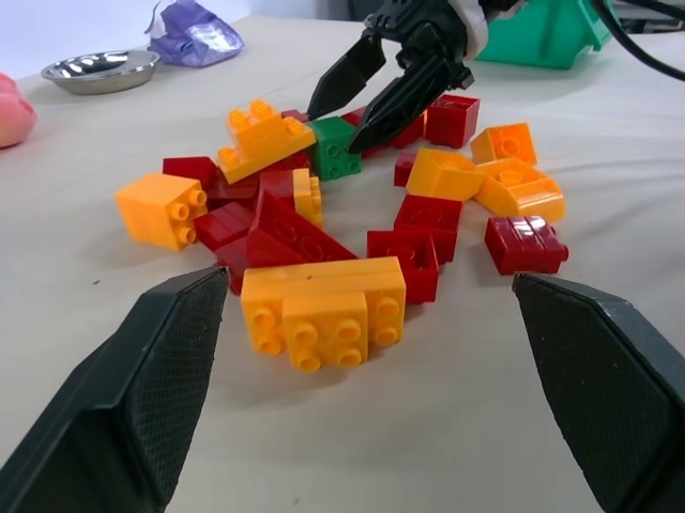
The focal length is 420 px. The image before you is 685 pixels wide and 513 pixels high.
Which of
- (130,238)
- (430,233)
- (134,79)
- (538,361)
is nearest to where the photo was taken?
(538,361)

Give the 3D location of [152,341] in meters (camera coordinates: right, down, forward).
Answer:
(-0.029, 0.013, 0.065)

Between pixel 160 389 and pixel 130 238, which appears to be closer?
pixel 160 389

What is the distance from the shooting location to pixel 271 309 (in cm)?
16.2

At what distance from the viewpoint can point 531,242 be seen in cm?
20.6

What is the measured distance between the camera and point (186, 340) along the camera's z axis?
76 mm

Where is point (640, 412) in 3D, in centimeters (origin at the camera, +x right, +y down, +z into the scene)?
(4.4, 2.3, 6.1)

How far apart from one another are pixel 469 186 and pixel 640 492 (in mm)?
205

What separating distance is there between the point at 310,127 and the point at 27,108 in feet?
0.935

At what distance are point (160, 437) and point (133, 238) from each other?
0.216 metres

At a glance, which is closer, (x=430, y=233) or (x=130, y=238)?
(x=430, y=233)

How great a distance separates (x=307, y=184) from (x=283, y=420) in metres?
0.128

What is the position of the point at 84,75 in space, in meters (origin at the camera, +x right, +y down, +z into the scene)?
(-0.331, -0.234, 0.535)

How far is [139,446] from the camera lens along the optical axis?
60mm

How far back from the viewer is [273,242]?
17.6cm

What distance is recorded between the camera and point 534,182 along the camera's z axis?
9.43 inches

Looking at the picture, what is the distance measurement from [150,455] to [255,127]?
0.211 meters

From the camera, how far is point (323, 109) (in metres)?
0.328

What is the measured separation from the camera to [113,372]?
60 millimetres

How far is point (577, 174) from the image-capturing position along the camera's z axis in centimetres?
29.4

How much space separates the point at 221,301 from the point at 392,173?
223mm

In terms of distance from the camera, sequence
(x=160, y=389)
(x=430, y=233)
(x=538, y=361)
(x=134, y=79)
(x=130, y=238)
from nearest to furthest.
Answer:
(x=160, y=389)
(x=538, y=361)
(x=430, y=233)
(x=130, y=238)
(x=134, y=79)
